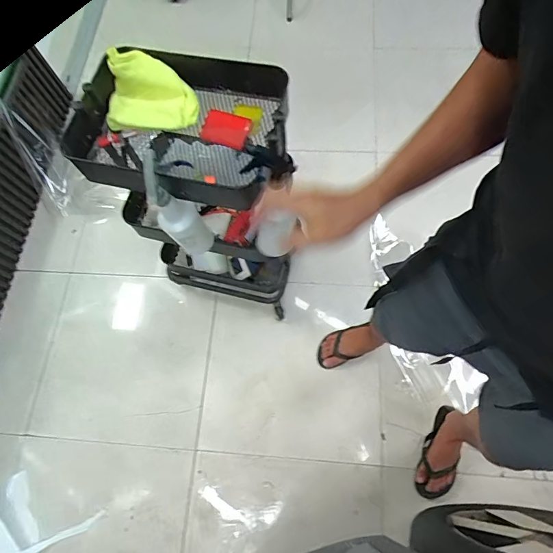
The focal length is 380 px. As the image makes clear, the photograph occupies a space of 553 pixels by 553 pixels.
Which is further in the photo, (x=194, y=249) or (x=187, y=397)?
(x=187, y=397)

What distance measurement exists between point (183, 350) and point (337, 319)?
58.2 cm

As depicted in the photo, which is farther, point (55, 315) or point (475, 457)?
point (55, 315)

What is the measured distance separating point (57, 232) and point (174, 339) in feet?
2.18

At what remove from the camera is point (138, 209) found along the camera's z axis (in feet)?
3.57

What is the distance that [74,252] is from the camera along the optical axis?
1.56 meters

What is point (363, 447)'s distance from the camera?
1244 mm

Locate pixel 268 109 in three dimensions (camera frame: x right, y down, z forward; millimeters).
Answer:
(-17, -366, 840)

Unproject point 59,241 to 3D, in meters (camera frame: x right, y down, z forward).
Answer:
(-0.879, -0.140, 1.551)

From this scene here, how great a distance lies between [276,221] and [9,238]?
121.9cm

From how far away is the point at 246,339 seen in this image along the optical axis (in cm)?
131.3

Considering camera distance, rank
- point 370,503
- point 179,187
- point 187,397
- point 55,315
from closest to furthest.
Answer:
point 179,187 → point 370,503 → point 187,397 → point 55,315

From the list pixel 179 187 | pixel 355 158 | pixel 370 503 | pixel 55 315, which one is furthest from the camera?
pixel 355 158

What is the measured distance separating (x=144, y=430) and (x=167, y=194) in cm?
90.0

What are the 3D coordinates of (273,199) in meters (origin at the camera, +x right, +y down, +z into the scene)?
(-0.006, -0.151, 0.747)

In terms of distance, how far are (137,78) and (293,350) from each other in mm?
929

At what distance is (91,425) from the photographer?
1.30 m

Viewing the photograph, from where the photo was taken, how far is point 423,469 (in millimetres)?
1188

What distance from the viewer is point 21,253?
1509 millimetres

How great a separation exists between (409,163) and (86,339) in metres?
1.40

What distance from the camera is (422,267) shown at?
0.55 meters

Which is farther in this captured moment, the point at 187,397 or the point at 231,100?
the point at 187,397

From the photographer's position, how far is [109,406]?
1328 millimetres
